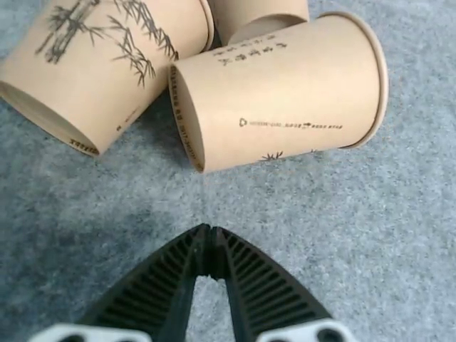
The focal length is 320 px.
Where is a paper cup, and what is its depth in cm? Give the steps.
Pixel: (298, 89)
Opposite edges: (270, 34), (291, 155)
Span in pixels = √((291 − 270)² + (155 − 34)²) = 123 px
Physical span ≈ 5.7 cm
Depth = focal length × physical span / span in pixels = 320 × 5.7 / 123 = 14.8 cm
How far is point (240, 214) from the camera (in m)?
0.176
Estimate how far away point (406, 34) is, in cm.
27.0
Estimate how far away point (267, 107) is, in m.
0.141
